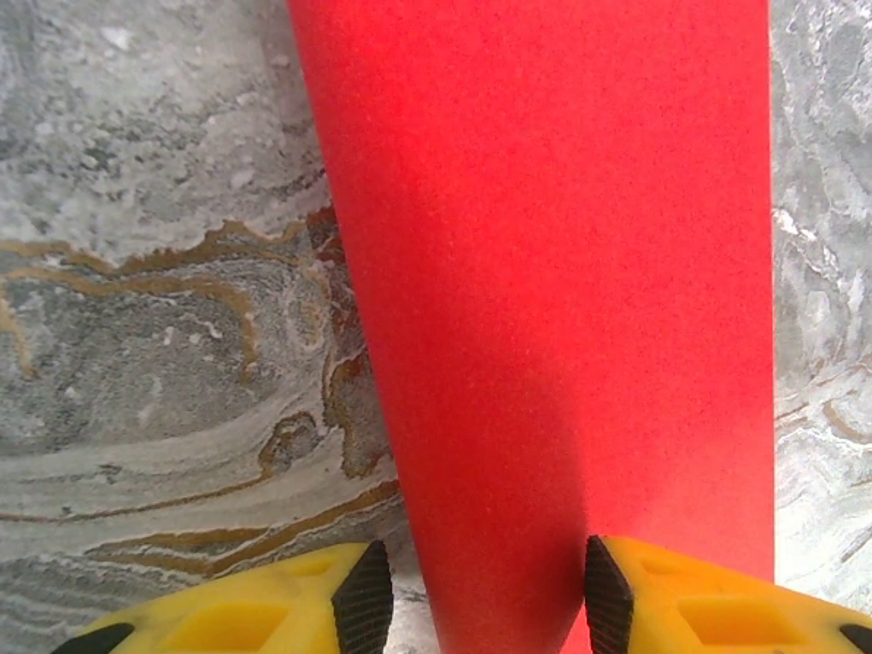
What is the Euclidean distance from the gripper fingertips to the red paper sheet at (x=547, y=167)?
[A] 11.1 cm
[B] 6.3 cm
[B] 6.3 cm
